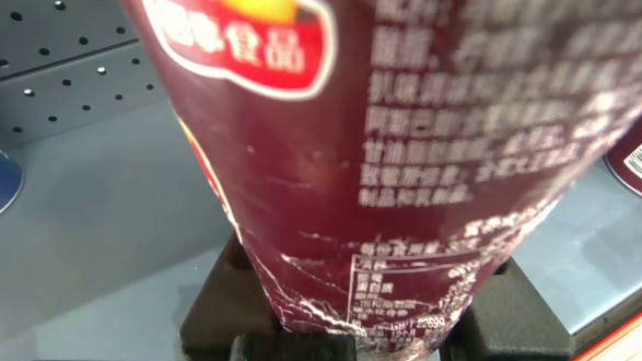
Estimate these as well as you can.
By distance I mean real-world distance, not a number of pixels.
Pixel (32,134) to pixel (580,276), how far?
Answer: 37.6 centimetres
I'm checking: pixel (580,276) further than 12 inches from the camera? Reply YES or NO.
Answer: NO
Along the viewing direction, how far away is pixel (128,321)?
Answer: 19.1 centimetres
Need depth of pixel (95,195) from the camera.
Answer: 23.7 centimetres
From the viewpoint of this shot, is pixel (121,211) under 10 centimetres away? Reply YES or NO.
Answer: NO
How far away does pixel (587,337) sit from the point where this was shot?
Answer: 18.3 centimetres
